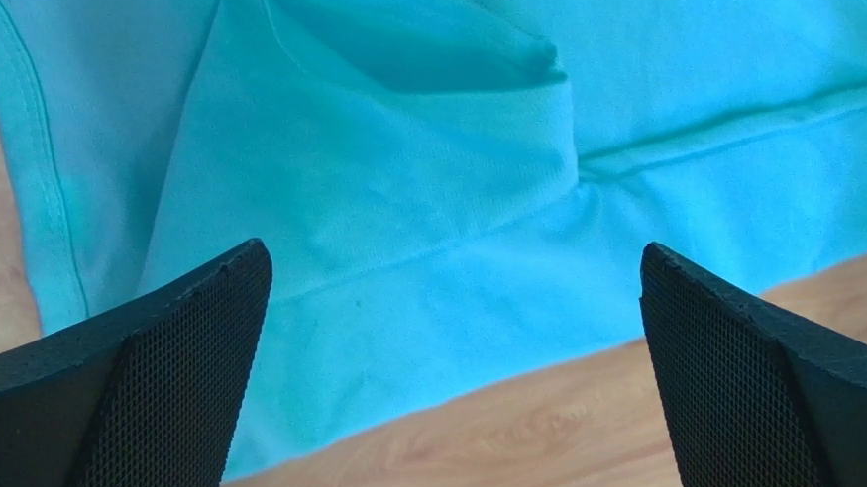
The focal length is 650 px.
Is the gap between the fingertips and the cloth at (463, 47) smaller than 8 centimetres? Answer yes or no. no
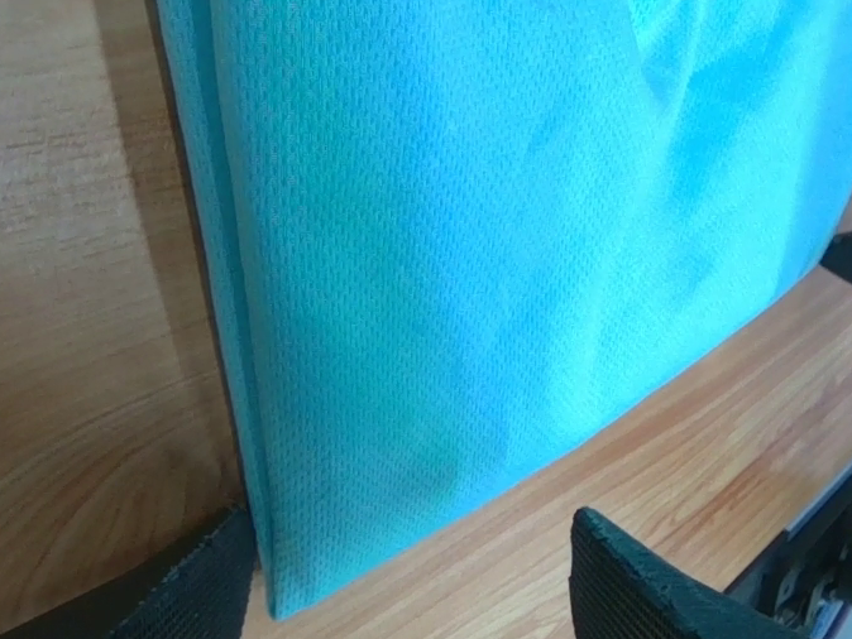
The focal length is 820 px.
Is the gap between the fingertips and the cloth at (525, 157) smaller than 3 centimetres? Answer yes or no. no
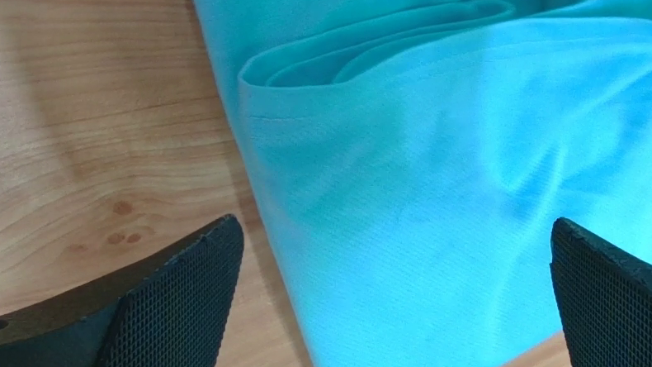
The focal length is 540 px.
Is the gap between the fingertips and the cloth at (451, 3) smaller than 19 centimetres? Answer yes or no. yes
